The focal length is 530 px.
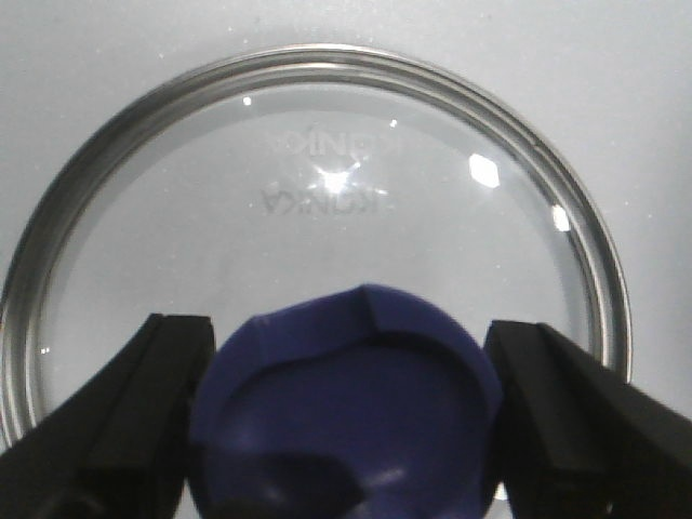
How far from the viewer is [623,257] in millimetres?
172

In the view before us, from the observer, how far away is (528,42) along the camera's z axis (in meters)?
0.164

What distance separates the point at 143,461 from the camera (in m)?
0.072

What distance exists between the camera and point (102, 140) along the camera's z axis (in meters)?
0.154

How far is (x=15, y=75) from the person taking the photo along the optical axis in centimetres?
15.2

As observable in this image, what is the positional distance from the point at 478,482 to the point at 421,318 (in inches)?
1.10

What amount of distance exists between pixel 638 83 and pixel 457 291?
87 mm

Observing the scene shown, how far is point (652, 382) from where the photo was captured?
17.5 centimetres

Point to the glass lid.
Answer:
(325, 195)

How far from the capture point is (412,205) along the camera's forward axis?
0.165m

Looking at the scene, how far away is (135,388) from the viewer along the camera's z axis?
8.5 centimetres

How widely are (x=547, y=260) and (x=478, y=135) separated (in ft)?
0.148

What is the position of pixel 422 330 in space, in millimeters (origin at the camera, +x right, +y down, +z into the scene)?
(13, 16, 89)

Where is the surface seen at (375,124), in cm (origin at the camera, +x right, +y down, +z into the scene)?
(0.9, -3.4, 16.2)

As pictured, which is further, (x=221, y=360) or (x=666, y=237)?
(x=666, y=237)

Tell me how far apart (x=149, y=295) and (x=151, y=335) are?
66 millimetres

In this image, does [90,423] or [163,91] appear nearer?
[90,423]
